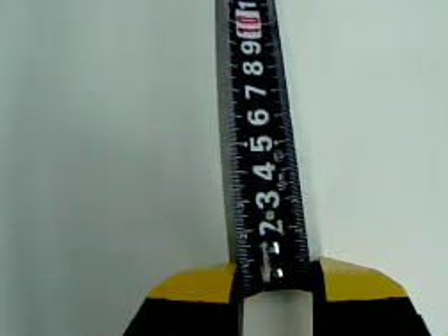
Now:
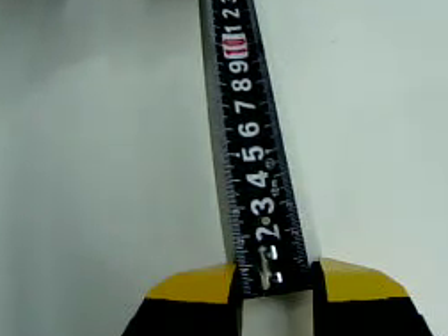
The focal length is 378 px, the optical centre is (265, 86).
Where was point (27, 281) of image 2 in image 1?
[40, 92]
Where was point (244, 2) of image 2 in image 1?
out of view
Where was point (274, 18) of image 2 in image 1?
out of view
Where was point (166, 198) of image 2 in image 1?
[173, 12]
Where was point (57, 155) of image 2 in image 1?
out of view
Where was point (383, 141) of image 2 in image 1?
out of view
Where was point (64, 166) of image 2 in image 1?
out of view
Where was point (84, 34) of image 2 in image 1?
out of view
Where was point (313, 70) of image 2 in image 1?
out of view
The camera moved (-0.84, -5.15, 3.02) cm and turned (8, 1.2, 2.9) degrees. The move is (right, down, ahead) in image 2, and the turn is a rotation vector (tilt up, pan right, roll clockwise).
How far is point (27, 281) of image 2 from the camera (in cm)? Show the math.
Match in image 1: (40, 92)
Lens distortion: too large to triangulate
Depth ≈ 11.8 cm
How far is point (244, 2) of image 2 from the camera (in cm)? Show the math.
Match in image 1: out of view, so can't triangulate
Depth ≈ 17.2 cm
